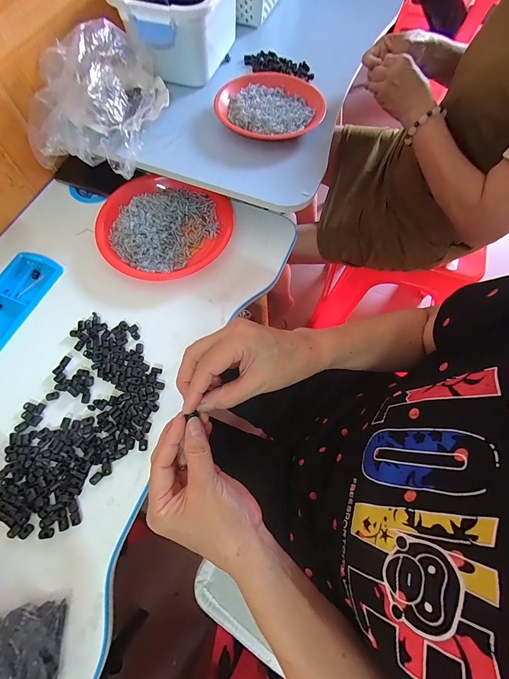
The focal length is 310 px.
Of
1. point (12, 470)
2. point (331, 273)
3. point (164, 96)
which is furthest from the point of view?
point (331, 273)

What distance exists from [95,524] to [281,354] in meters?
0.327

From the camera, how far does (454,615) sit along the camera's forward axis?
0.569 ft

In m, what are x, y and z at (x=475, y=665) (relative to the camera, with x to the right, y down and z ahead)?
(0.115, 0.170, 0.160)

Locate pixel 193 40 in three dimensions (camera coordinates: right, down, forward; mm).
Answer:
(-111, -544, 558)

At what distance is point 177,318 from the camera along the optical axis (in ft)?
1.589

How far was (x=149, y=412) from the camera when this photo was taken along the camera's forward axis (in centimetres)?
42.6

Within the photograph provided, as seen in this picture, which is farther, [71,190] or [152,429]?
[71,190]

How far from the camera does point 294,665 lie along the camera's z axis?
0.233 meters

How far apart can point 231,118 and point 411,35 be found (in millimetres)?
394

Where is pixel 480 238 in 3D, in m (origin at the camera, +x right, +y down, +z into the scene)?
(0.378, -0.169, 0.513)

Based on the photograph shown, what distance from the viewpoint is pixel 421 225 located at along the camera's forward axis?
644 mm

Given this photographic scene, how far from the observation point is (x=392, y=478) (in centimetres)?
25.1

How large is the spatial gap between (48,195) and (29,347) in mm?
326

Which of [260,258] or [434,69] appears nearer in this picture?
[260,258]

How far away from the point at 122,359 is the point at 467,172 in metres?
0.599

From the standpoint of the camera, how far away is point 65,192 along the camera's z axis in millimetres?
596

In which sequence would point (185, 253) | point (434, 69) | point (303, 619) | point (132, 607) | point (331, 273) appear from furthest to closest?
point (331, 273)
point (132, 607)
point (434, 69)
point (185, 253)
point (303, 619)

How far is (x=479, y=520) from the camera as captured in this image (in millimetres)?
188

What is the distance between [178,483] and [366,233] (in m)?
0.629

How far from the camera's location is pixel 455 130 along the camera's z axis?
0.532 metres

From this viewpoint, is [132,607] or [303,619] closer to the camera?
[303,619]

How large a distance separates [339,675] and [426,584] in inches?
4.90
